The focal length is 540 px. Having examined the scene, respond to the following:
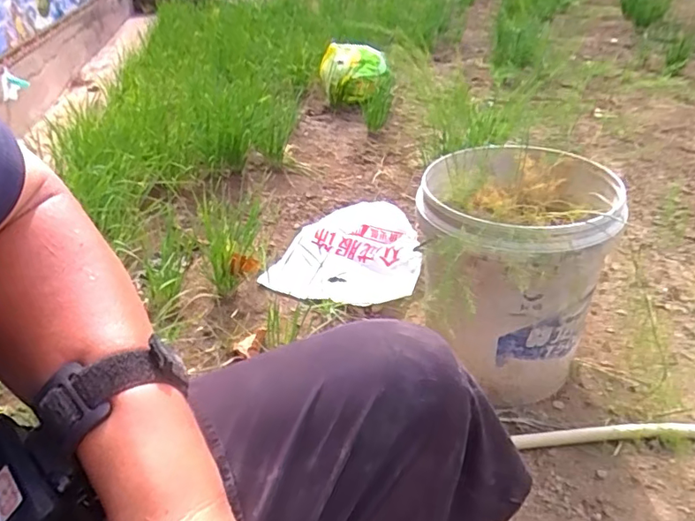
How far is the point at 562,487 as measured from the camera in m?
0.79

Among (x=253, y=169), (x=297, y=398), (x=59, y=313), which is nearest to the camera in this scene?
(x=59, y=313)

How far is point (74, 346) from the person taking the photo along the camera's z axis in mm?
267

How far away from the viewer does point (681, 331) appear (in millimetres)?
1036

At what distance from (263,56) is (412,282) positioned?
1.75m

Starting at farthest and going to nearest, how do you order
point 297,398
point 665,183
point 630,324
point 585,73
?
point 585,73 > point 665,183 > point 630,324 > point 297,398

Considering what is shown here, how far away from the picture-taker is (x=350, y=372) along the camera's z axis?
359mm

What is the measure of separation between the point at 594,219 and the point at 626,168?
1.01 metres

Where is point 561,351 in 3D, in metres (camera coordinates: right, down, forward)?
(0.339, 0.145, 0.852)

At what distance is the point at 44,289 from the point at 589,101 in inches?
80.61

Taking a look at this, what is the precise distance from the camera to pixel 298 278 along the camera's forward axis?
1.23m

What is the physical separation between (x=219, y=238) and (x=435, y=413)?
0.94 meters

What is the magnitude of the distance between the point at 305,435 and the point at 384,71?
203.4 cm

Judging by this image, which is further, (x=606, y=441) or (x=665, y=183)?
(x=665, y=183)

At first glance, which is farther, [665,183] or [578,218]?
[665,183]

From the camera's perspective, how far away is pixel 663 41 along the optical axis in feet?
6.89

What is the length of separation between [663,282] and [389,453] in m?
1.05

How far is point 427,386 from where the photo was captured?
0.36m

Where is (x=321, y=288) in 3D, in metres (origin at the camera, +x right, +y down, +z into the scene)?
(-0.058, 0.063, 1.214)

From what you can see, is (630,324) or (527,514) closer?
(527,514)

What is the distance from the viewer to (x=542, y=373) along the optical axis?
0.87m

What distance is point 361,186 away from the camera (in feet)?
5.37

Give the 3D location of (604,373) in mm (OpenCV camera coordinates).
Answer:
(452, 200, 946)
